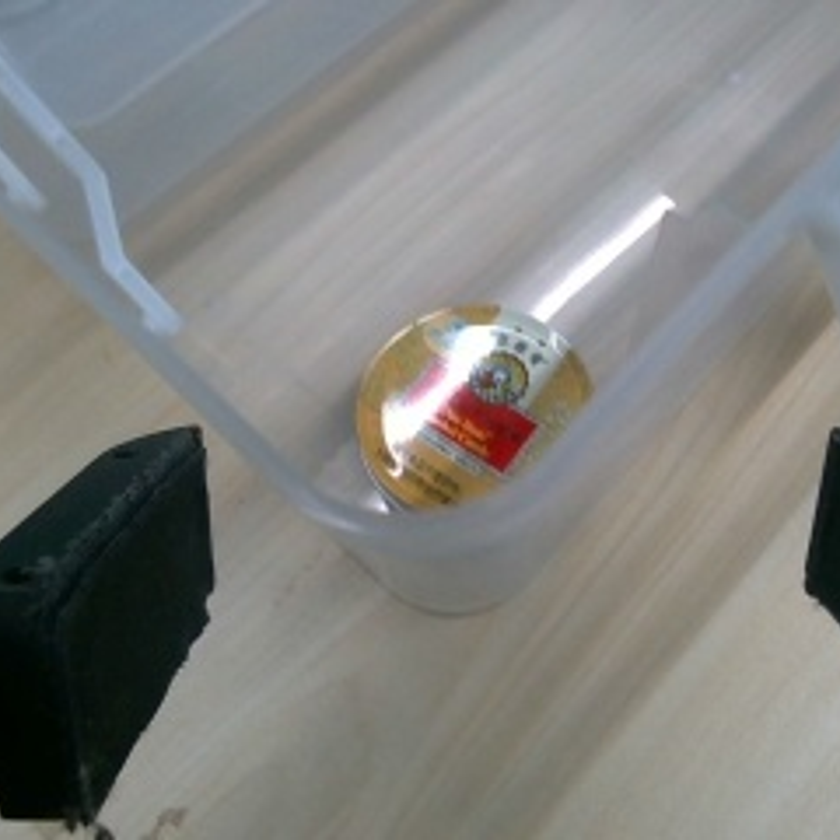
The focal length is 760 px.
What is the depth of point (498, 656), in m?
0.217
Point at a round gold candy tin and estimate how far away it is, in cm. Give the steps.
Pixel: (477, 390)
Endpoints: (367, 463), (559, 335)
Apparent size = sqrt((559 - 367)^2 + (463 - 335)^2) = 231 px
Real size: about 6.9 cm
Depth = focal length * real size / apparent size = 760 * 6.9 / 231 = 22.7 cm
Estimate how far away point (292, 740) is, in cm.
21.2
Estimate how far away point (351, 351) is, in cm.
26.3
